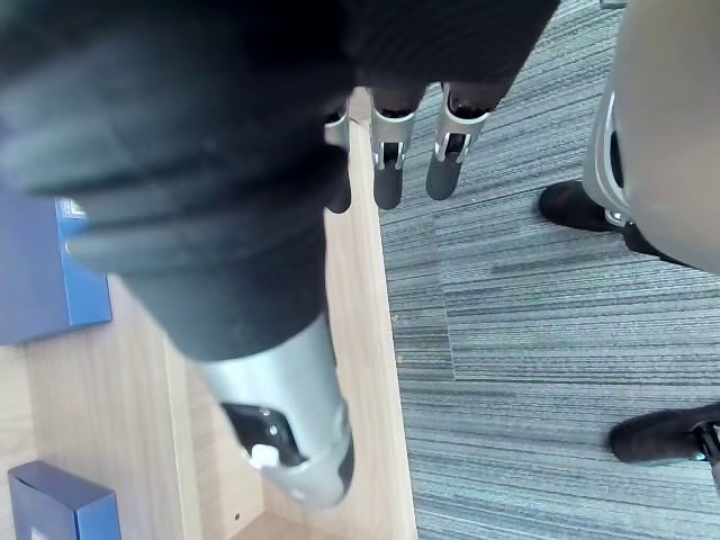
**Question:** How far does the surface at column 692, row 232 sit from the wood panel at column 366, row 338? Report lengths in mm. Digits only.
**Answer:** 527

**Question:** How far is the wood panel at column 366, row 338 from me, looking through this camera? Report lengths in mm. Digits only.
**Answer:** 659

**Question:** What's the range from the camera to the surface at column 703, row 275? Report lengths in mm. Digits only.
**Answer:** 454

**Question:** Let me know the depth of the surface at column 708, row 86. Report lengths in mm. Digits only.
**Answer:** 134

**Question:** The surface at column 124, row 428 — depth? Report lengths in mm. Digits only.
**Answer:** 347

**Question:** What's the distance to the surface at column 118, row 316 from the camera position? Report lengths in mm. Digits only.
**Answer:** 345

